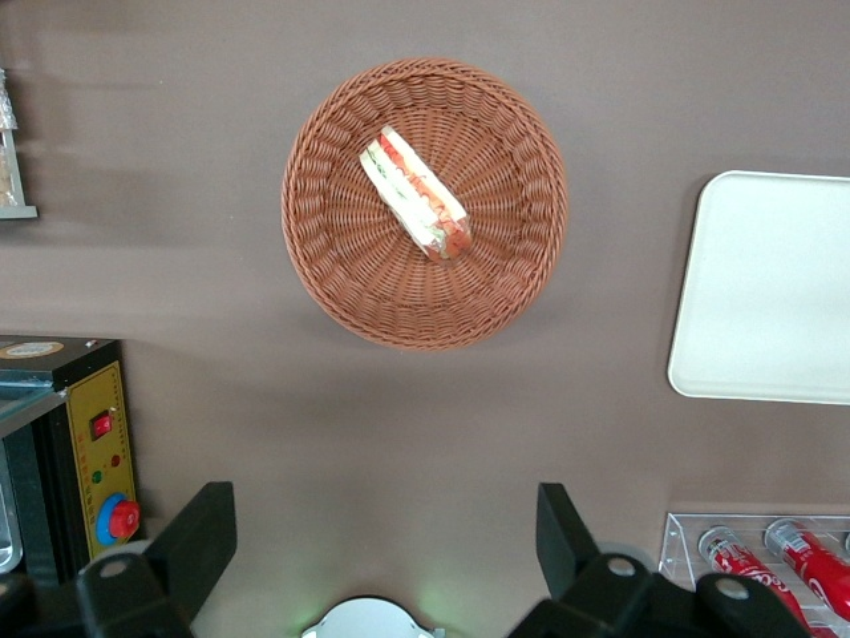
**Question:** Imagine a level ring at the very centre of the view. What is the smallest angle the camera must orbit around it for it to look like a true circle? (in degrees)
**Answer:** 14

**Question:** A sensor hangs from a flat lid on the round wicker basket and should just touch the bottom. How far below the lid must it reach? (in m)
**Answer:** 0.05

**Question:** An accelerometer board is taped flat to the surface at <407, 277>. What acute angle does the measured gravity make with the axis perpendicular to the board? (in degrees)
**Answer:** 1

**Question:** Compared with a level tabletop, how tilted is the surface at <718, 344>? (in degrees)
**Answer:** 1

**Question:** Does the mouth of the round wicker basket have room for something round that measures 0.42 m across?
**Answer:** no

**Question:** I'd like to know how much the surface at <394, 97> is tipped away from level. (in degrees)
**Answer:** 60

